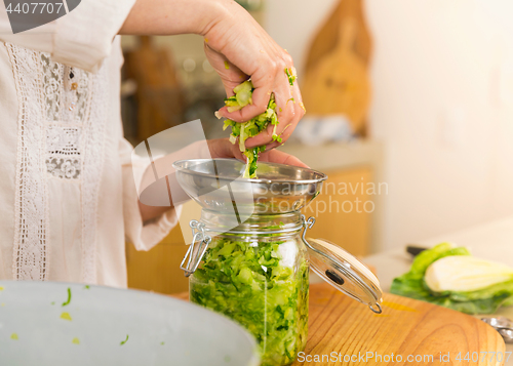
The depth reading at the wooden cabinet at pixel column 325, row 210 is 200.7 cm.
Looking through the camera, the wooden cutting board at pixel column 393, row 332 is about 73.1 cm away.
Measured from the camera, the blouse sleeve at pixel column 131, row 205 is 92.1 cm away.
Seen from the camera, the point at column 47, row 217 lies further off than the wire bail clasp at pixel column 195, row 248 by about 16.6 cm.
